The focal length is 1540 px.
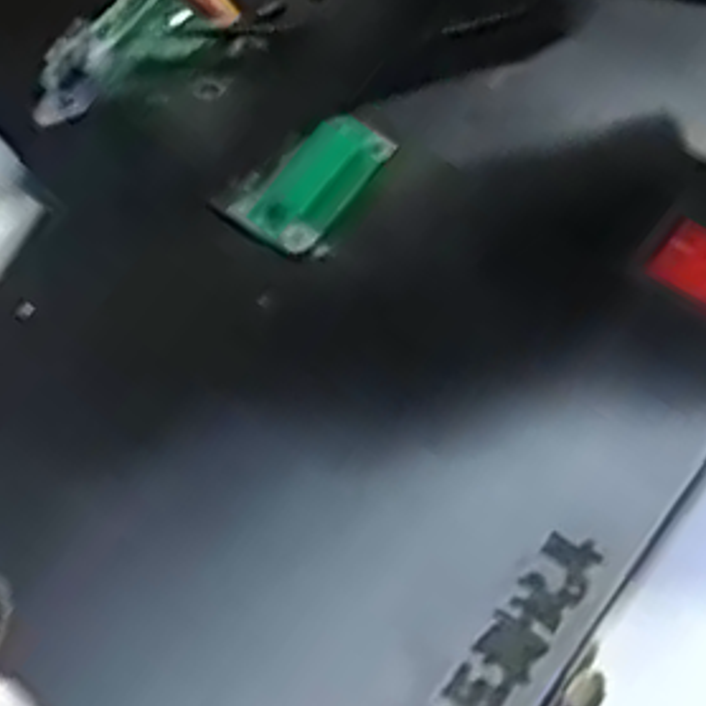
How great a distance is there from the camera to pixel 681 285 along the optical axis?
0.375 meters

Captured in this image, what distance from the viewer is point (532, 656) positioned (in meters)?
0.331

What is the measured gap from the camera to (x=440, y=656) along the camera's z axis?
1.092ft

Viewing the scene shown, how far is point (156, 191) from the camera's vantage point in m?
0.371

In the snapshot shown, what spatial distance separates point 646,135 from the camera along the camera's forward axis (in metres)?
0.387

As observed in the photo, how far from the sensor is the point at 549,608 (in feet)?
1.104

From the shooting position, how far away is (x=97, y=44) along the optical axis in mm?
366

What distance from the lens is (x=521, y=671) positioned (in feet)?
1.080

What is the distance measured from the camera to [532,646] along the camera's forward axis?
0.331 m
